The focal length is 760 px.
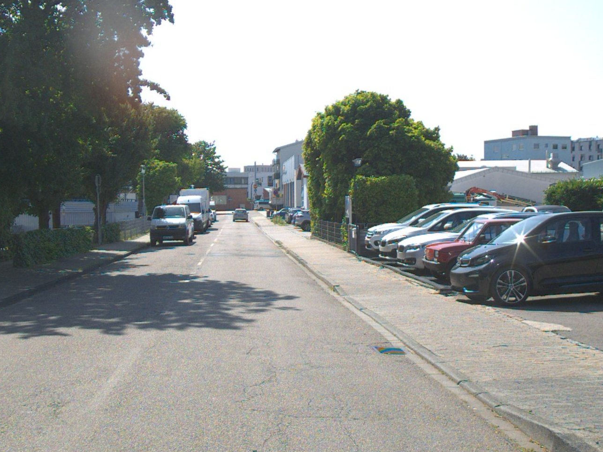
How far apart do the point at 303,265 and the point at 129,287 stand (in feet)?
27.2

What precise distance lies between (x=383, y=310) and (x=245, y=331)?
10.8 feet

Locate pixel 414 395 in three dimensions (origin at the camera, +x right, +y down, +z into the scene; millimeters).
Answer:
(1000, 1440, 6819)

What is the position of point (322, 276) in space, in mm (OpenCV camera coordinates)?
(531, 1245, 19652)

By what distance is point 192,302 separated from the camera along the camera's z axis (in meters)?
13.8

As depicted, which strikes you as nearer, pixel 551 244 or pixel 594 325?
pixel 594 325

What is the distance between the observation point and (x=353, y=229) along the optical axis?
28413mm

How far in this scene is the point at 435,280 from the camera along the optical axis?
55.9 ft

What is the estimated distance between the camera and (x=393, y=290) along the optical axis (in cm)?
1622

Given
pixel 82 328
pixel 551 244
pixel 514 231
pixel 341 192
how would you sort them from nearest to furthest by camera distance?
pixel 82 328, pixel 551 244, pixel 514 231, pixel 341 192

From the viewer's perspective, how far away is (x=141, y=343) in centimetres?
935

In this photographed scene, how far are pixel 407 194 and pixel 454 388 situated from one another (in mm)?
22306

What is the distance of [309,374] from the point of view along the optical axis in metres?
7.70

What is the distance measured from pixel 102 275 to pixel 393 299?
963cm

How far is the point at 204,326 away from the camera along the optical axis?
10.8 metres

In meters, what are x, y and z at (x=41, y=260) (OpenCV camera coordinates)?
(-8.43, 1.06, 24.24)

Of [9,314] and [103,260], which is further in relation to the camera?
[103,260]

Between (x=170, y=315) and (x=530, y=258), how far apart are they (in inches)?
250

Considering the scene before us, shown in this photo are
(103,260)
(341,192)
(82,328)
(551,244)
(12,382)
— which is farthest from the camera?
(341,192)

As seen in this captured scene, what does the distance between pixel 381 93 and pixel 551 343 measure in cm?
2345

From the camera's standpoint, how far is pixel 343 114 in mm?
31690

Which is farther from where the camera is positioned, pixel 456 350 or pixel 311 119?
pixel 311 119

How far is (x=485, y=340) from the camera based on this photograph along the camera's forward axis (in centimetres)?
956
